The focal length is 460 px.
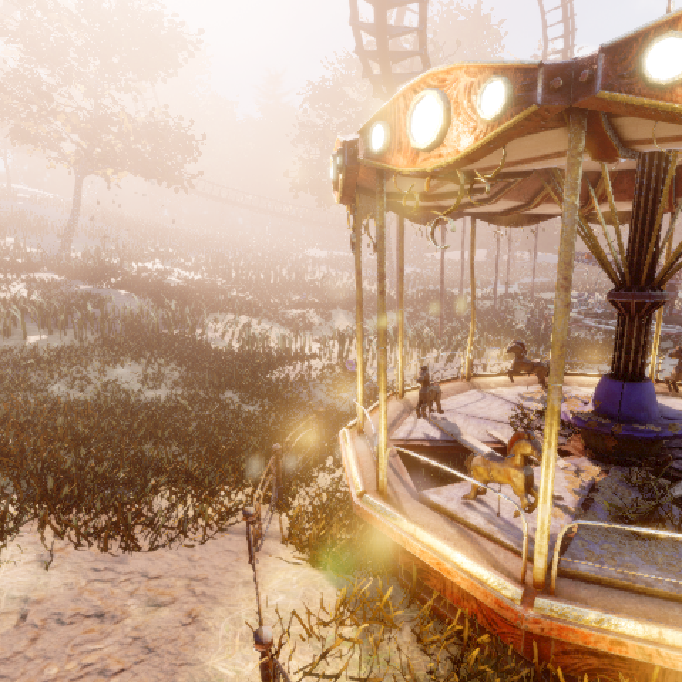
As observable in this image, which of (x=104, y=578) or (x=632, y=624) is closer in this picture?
(x=632, y=624)

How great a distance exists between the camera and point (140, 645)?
150 inches

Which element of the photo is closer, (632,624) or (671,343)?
(632,624)

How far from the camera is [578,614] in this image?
300cm

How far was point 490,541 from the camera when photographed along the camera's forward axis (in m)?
4.18

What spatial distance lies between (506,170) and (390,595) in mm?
4602

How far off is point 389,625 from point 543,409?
448cm

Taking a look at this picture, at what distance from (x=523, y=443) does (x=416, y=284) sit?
46164 millimetres

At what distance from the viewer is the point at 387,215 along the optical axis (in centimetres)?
4094

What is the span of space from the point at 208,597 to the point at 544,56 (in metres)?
39.2

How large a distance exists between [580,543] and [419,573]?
1.70m

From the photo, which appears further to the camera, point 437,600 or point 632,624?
point 437,600

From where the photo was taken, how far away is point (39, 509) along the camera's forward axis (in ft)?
18.5

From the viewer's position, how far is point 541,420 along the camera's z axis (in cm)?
730

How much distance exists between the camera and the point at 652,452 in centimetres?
565

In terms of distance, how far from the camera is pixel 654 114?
2.47m

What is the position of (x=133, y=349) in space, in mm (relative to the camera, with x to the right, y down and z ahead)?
(-6223, 326, 14304)

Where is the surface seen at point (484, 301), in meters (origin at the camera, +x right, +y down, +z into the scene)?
(11.02, -2.92, 34.17)

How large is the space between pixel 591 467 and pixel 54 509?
21.7 feet

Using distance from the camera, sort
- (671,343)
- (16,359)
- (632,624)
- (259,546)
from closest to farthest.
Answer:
(632,624) → (259,546) → (16,359) → (671,343)

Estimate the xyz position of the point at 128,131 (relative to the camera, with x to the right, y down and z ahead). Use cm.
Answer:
(-1201, -1184, 2809)

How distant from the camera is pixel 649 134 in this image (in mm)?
3213

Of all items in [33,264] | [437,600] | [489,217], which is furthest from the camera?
[33,264]
